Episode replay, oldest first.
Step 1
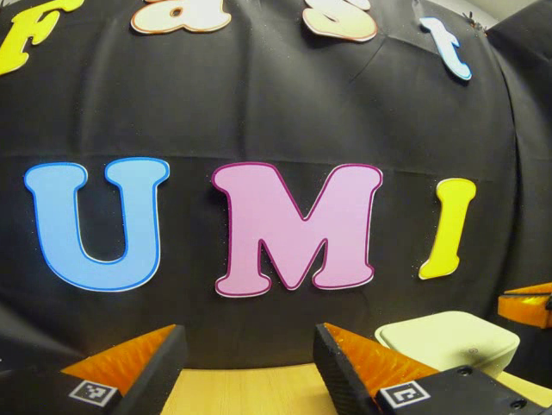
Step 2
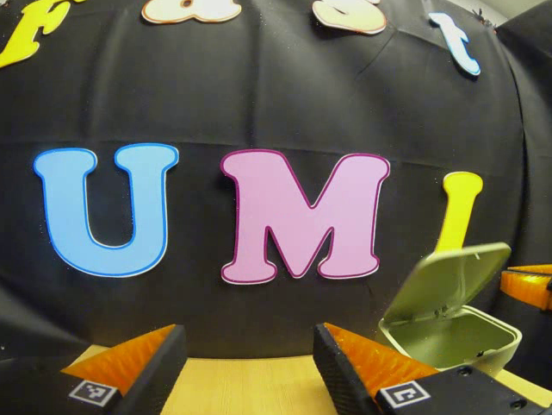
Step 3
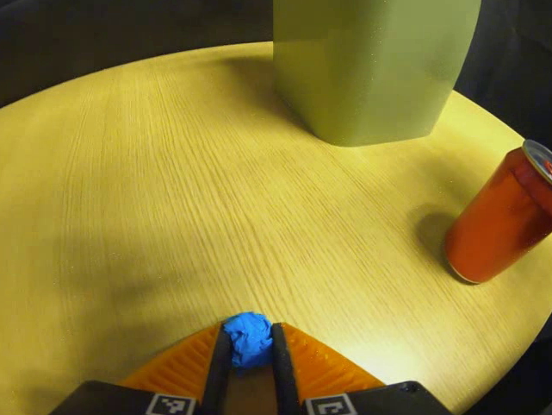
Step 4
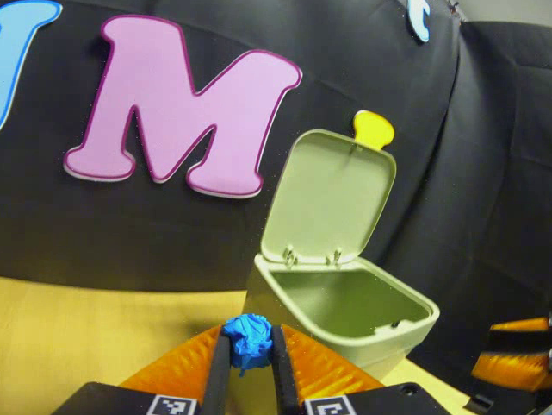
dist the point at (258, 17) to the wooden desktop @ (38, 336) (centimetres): 74.4
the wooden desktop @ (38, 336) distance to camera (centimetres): 30.2
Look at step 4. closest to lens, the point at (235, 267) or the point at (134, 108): point at (134, 108)
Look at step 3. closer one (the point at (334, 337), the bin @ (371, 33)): point at (334, 337)
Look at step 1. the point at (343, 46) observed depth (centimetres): 51.7
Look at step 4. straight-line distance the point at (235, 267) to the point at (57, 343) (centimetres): 42.1
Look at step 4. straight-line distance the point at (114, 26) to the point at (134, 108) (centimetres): 14.8
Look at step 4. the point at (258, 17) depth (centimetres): 35.6
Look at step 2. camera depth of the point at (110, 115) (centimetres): 43.5
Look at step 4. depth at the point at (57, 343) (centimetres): 31.1
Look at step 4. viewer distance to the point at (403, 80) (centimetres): 58.3
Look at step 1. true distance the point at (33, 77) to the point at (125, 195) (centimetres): 42.5
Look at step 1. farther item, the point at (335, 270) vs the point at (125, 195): point at (335, 270)
